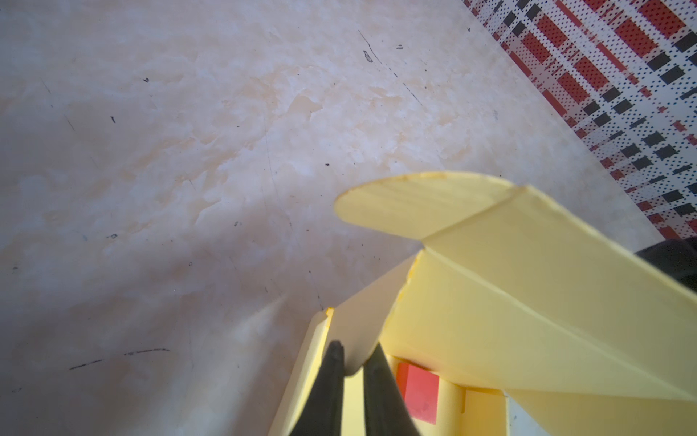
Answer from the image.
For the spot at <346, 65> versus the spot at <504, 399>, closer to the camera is the spot at <504, 399>.
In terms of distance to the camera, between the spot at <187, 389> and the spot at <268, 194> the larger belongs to the spot at <268, 194>.
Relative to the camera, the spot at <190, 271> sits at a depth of 7.0 inches.
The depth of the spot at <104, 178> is 7.1 inches.
